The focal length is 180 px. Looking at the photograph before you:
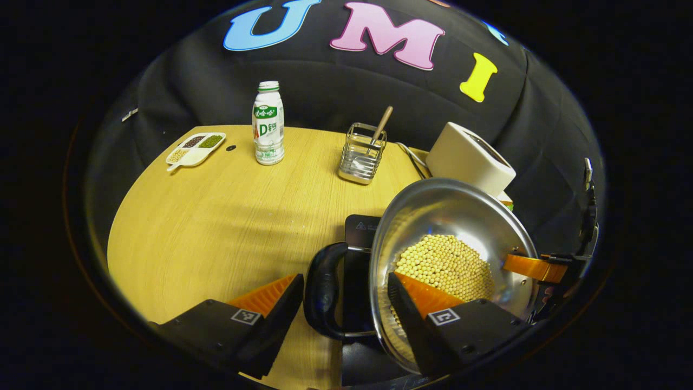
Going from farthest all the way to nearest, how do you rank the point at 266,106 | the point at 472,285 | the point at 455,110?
the point at 455,110, the point at 266,106, the point at 472,285

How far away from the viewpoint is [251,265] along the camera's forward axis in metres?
0.195

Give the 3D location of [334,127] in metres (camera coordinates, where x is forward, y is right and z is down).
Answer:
(0.574, -0.042, -0.289)

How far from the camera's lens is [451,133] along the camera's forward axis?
340 millimetres

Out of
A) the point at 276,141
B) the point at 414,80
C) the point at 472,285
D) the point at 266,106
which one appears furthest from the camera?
the point at 414,80

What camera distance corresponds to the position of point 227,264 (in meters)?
0.184

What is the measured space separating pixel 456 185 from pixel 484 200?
6.6 centimetres

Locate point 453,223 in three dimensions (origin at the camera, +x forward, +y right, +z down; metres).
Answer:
(0.230, 0.167, 0.046)

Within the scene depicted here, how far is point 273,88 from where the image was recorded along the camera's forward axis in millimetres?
229

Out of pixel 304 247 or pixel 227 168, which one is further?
pixel 227 168

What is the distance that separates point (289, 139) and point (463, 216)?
461 millimetres

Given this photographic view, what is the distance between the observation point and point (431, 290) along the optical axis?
104mm

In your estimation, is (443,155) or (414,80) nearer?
(443,155)

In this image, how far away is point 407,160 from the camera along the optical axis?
479 mm

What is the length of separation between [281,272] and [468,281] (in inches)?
10.55

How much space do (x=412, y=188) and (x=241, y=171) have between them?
0.334 meters

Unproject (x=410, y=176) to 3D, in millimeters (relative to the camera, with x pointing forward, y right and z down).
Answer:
(418, 164, -63)

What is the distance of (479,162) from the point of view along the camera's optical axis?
25.4cm

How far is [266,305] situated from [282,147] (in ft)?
1.126

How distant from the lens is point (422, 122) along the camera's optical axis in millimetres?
570

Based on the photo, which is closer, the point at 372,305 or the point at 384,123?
the point at 372,305

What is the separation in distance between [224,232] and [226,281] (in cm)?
9.2

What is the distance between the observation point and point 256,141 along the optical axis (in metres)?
0.299
